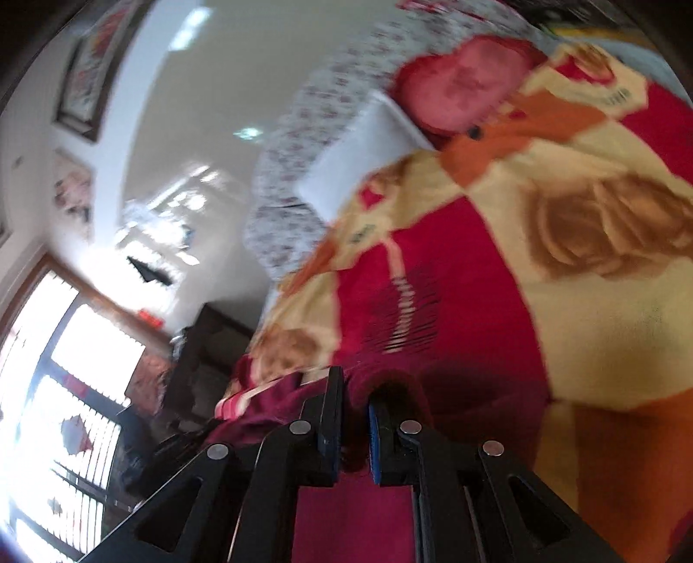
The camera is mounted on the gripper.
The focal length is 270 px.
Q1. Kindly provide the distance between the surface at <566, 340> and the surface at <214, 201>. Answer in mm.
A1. 1495 millimetres

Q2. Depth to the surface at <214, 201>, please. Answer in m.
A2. 1.21 metres

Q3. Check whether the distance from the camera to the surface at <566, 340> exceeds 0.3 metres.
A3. nope

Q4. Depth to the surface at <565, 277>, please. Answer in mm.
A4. 147 millimetres

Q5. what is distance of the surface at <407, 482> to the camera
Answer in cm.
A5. 7 centimetres

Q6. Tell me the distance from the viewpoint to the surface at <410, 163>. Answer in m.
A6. 0.40 metres

